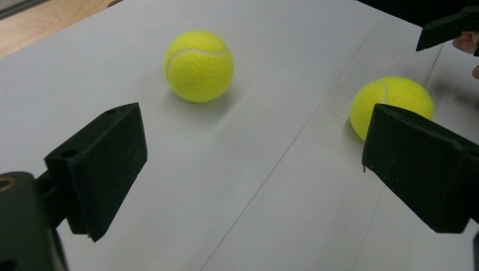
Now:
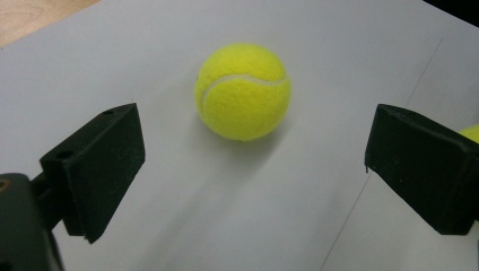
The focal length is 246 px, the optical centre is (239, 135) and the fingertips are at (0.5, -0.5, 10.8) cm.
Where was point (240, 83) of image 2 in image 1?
[190, 53]
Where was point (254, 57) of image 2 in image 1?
[201, 37]
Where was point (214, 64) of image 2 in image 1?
[173, 44]
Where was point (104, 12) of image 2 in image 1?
[99, 21]
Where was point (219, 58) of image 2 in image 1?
[177, 39]
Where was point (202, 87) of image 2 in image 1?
[167, 60]
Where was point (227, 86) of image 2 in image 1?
[182, 56]
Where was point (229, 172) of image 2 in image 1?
[196, 131]
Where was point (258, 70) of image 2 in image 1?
[203, 45]
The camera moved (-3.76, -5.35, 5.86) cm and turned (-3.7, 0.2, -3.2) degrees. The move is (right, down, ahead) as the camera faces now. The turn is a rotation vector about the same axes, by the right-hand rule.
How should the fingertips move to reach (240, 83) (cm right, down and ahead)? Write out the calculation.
Match in image 1: (190, 53)
Lens distortion: small
Corrected for the turn = (190, 53) rotated by (3.7, -0.2, 3.2) degrees = (193, 32)
Parallax in y = 32 - 83 = -51 px
Pixels from centre = 32 - 135 = -103 px
Depth = (focal length × move down - pixels from centre × move ahead) / parallax = (246 × (-5.35) - (-103) × 5.86) / (-51) = (-1316.1 - (-603.58)) / (-51) = -712.52 / (-51) = 14.0 cm
Right of the camera = (x - centre x) × depth / focal length = (240 - 239) × 14.0 / 246 = 0.1 cm
Down from the camera = (y - centre y) × depth / focal length = (83 - 135) × 14.0 / 246 = -3.0 cm
Offset = (right, down, depth) - fingertips = (0.1, -3.0, 14.0) - (0.5, -0.5, 10.8) = (-0.4, -2.5, 3.2) cm
Between the fingers? no
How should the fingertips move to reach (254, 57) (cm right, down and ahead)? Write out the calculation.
Match in image 1: (201, 37)
Lens distortion: small
Corrected for the turn = (201, 37) rotated by (3.7, -0.2, 3.2) degrees = (205, 16)
Parallax in x = 205 - 254 = -49 px
Pixels from centre = 205 - 239 = -34 px
Depth = (focal length × move right - pixels from centre × move ahead) / parallax = (246 × (-3.76) - (-34) × 5.86) / (-49) = (-924.96 - (-199.24)) / (-49) = -725.72 / (-49) = 14.8 cm
Right of the camera = (x - centre x) × depth / focal length = (254 - 239) × 14.8 / 246 = 0.9 cm
Down from the camera = (y - centre y) × depth / focal length = (57 - 135) × 14.8 / 246 = -4.7 cm
Offset = (right, down, depth) - fingertips = (0.9, -4.7, 14.8) - (0.5, -0.5, 10.8) = (0.4, -4.2, 4.0) cm
Between the fingers? no
